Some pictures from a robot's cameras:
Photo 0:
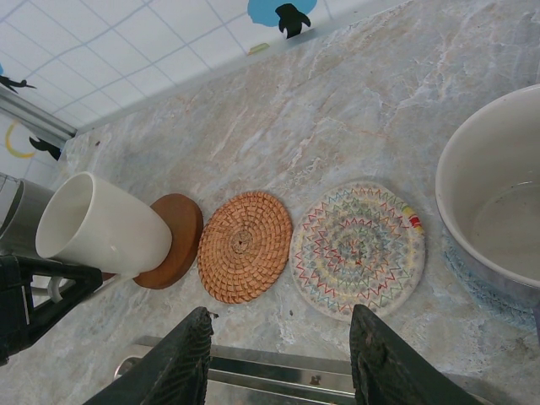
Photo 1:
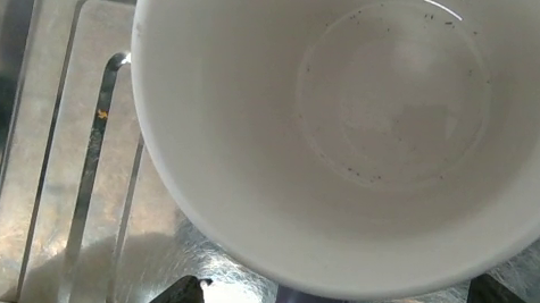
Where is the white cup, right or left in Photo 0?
Left

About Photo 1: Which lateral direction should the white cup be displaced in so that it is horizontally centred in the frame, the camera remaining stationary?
Left

